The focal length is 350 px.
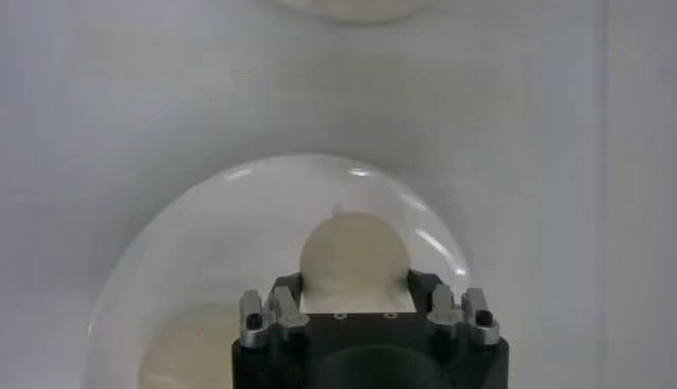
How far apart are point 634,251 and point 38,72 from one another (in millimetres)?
608

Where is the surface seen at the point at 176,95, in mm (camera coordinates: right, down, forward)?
(-133, -83, 280)

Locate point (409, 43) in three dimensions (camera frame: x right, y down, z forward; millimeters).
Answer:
(65, -150, 339)

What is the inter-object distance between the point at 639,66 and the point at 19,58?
0.610 m

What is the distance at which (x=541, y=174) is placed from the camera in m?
0.383

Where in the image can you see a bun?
(352, 259)

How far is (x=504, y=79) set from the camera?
369mm

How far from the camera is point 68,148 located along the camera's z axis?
0.259 m

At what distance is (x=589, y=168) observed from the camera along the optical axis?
399 mm

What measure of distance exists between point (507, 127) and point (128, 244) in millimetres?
372

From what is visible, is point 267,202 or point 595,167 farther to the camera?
point 595,167

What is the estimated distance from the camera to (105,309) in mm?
259

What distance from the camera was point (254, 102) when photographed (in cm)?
29.7

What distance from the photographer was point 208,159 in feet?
0.941

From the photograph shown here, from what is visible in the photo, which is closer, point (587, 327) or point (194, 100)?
point (194, 100)

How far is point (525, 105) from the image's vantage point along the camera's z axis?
0.377m

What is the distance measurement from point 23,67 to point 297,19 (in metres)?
0.208

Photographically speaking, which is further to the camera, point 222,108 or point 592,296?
point 592,296
